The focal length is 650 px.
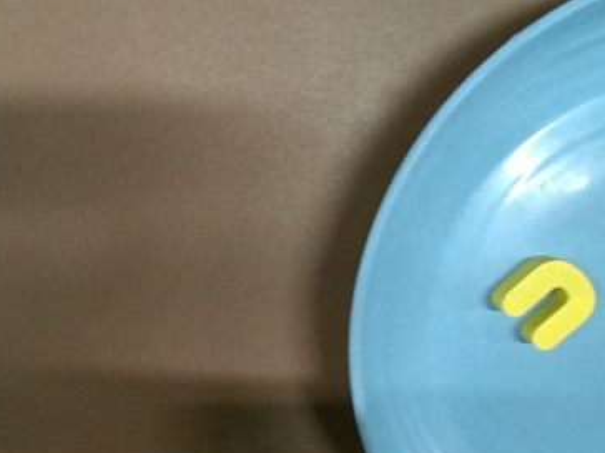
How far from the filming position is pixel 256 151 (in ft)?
0.61

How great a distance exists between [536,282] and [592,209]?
0.03 metres

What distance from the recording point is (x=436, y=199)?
0.607ft

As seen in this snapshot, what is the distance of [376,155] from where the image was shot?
19.2cm

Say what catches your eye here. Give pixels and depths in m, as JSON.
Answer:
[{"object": "blue plate", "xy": [471, 415], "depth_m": 0.204}, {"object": "yellow letter", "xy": [545, 301], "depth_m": 0.201}]

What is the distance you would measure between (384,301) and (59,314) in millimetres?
96

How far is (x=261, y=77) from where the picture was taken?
18.4 centimetres

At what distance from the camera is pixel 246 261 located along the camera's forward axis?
19.2 cm

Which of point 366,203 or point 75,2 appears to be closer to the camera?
point 75,2

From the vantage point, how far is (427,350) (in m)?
0.20

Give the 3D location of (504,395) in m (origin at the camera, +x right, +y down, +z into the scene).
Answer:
(0.062, 0.053, 0.205)

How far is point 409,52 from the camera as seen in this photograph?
189mm

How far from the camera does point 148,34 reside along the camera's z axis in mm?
178

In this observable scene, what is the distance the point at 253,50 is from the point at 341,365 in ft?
0.32

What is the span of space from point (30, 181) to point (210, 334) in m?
0.07

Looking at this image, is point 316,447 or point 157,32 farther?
point 316,447

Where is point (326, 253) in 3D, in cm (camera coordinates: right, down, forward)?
(0.7, 0.8, 19.5)
